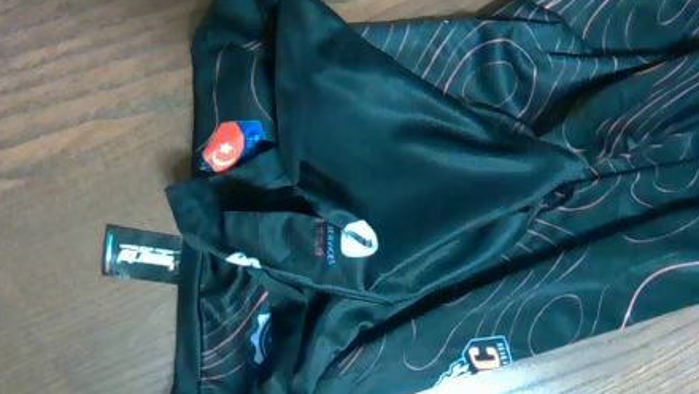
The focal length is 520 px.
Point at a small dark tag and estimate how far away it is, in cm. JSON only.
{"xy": [140, 251], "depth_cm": 31.3}
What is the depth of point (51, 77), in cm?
29.9
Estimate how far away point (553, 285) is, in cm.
32.8
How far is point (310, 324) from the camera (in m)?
0.31
